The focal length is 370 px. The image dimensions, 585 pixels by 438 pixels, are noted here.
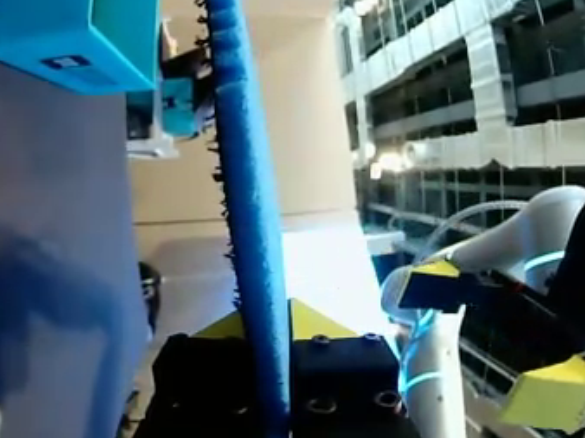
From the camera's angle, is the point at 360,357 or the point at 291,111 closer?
the point at 360,357

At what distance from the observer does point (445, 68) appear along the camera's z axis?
540.5 cm

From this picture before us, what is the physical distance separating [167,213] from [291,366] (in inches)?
91.62

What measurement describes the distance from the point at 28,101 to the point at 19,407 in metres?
0.38

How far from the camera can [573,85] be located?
3369mm

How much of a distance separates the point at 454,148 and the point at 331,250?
419.0 cm

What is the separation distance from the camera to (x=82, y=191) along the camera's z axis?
0.58 meters

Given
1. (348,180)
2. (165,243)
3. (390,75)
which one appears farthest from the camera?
(390,75)

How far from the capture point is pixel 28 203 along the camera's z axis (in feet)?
1.25

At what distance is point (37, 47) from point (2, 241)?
21.6cm

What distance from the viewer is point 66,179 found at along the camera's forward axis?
20.02 inches

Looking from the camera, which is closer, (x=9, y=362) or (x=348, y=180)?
(x=9, y=362)

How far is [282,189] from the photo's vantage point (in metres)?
2.40

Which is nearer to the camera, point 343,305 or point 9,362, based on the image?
point 9,362

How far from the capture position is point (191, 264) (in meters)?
2.29

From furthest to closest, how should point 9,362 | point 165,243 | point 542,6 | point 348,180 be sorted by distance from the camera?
point 542,6
point 348,180
point 165,243
point 9,362

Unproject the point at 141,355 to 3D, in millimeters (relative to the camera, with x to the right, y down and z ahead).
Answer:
(-392, 376, 869)

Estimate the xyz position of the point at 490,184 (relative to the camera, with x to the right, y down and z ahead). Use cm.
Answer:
(314.1, -44.4, 519.3)

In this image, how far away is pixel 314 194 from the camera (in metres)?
2.44

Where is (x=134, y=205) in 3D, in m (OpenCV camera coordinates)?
(-1.022, -0.066, 2.221)

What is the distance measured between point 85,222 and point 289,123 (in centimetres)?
197.0

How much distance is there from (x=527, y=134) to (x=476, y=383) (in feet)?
13.87

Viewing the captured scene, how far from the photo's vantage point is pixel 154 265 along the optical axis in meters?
2.24
